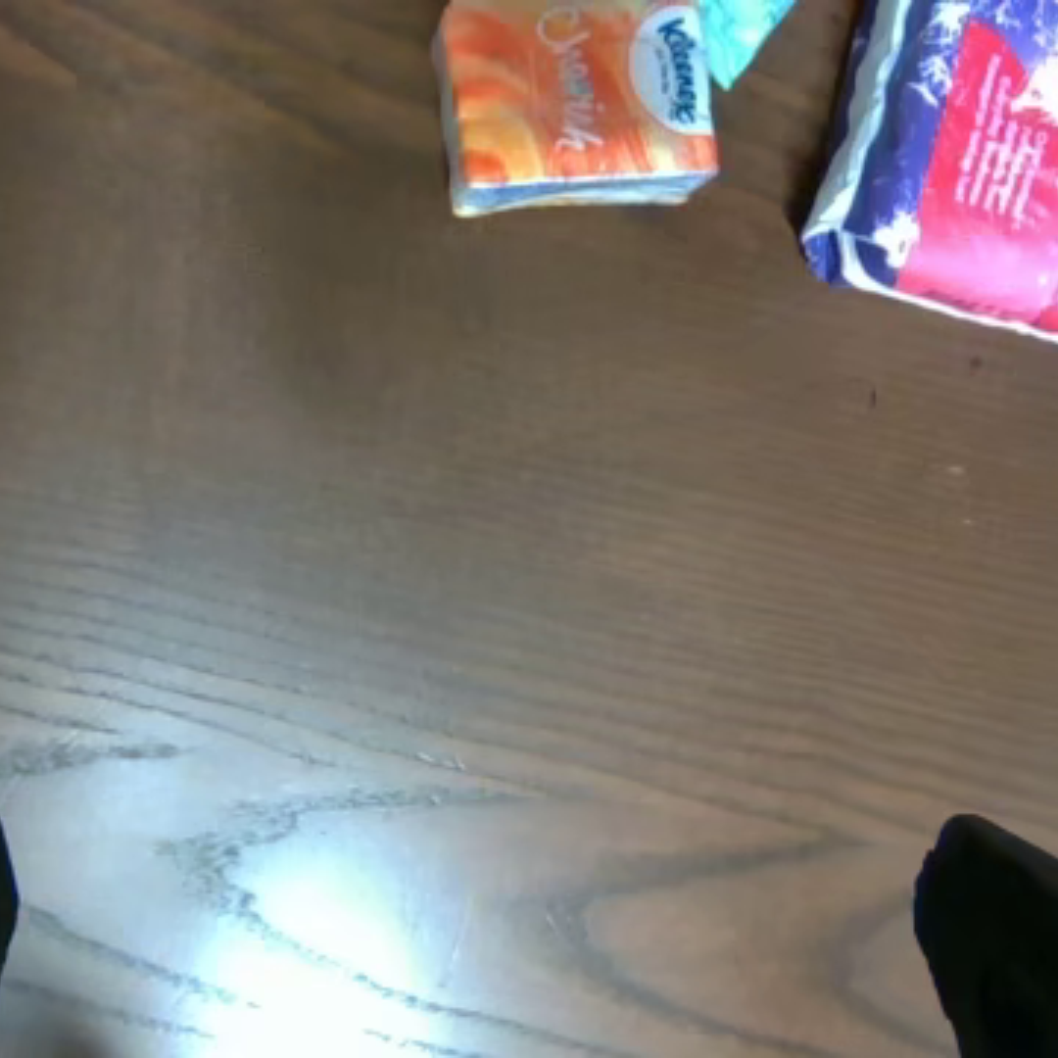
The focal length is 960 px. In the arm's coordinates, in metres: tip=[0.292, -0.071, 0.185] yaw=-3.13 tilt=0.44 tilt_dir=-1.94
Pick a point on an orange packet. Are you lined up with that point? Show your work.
Orange packet: at (574, 74)
Where the gripper would land: (345, 609)
Error right in the image ≈ 0.058 m
Error up in the image ≈ 0.145 m
Image right, in the arm's axes = (cos(yaw), sin(yaw)) = (cos(-3.13), sin(-3.13)) = (-1.000, -0.012)
Image up, in the arm's axes = (-sin(yaw), cos(yaw)) = (0.012, -1.000)
Move = error right × image right + error up × image up = 0.058 × (-1.000, -0.012) + 0.145 × (0.012, -1.000) = (-0.056, -0.146) m
New position = tip + move = (0.292, -0.071) + (-0.056, -0.146) = (0.236, -0.217) m
Distance to move = √((-0.056)² + (-0.146)²) = 0.156 m
Lined up (within 0.02 m)? 0.156 ≥ 0.02, so no
